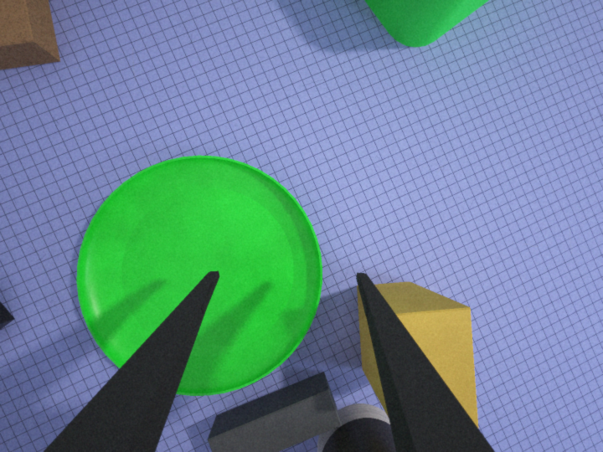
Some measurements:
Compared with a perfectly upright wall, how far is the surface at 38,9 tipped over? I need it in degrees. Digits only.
0

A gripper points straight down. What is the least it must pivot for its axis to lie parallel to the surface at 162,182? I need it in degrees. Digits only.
62

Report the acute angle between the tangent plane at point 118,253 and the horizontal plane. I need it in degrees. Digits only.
20

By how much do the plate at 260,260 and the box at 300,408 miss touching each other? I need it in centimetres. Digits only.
2.1

